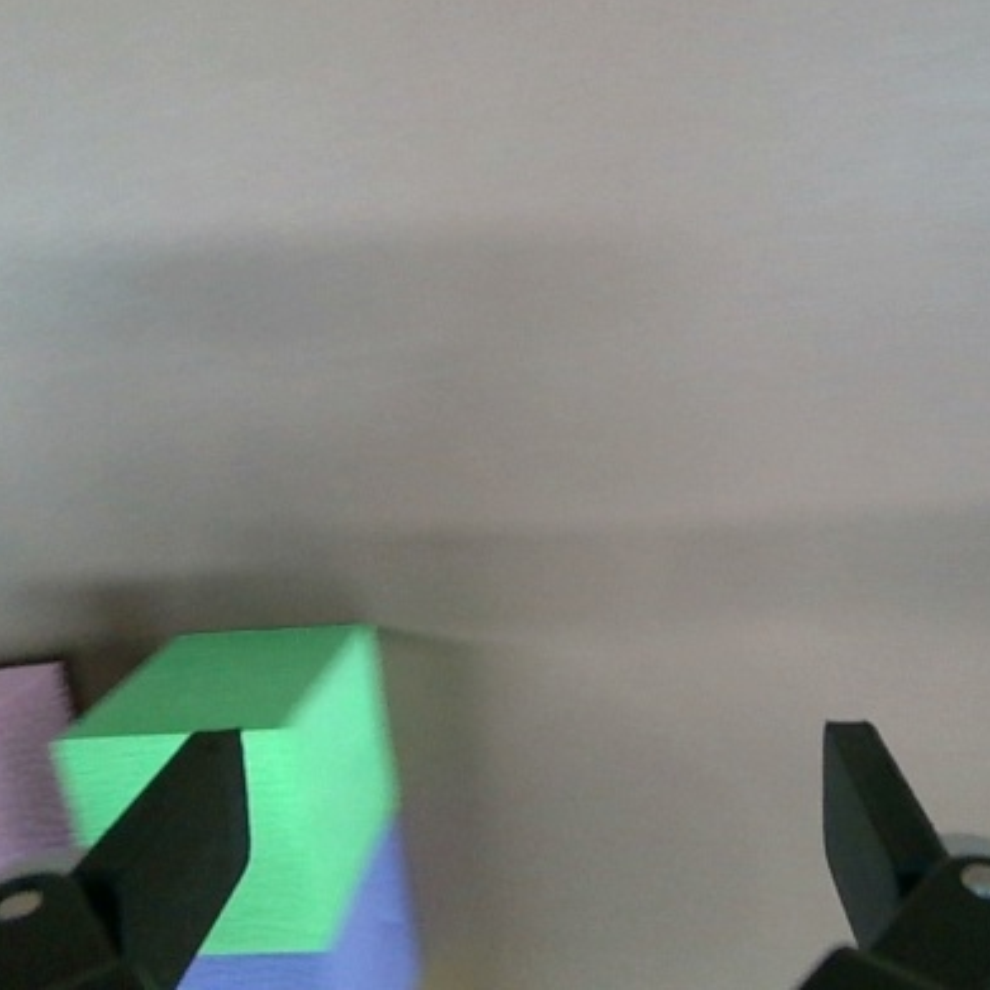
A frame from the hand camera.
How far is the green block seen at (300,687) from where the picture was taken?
It's about 25.5 cm away.
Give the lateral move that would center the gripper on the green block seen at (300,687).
It comes to 6.7 cm to the left.
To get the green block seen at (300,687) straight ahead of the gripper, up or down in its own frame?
Move down.
